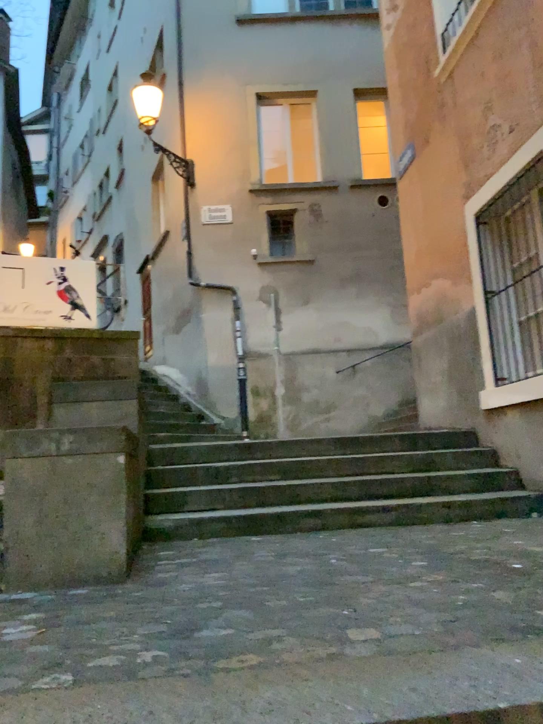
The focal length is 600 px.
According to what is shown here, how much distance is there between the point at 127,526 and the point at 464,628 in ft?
4.90

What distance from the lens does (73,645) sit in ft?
5.39

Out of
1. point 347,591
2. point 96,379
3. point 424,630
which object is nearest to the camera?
point 424,630

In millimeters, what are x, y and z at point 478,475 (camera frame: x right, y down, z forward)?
(1526, 889, 4426)

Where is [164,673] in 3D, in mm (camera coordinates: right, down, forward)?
(-245, 735, 1387)

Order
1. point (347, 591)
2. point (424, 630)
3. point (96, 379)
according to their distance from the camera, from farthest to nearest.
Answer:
1. point (96, 379)
2. point (347, 591)
3. point (424, 630)

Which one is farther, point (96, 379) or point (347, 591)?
point (96, 379)

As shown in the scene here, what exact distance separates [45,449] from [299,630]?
143 cm

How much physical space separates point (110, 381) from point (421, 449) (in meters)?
2.48

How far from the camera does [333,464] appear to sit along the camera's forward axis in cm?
464

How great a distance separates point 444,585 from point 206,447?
2989 millimetres

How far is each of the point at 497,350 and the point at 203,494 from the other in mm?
2564

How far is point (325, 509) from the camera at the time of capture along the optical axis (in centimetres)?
401

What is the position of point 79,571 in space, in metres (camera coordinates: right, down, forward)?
(-0.79, 0.89, 2.48)

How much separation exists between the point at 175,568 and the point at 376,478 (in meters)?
2.06

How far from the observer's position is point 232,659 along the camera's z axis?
1.45 m

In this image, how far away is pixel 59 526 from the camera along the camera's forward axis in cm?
251

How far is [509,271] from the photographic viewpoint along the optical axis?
4.65m

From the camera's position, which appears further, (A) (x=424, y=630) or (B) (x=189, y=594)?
(B) (x=189, y=594)

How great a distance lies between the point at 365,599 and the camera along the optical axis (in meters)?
1.95

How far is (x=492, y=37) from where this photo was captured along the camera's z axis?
15.0 feet

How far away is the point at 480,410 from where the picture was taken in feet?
16.0

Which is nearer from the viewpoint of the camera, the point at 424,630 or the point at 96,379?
the point at 424,630
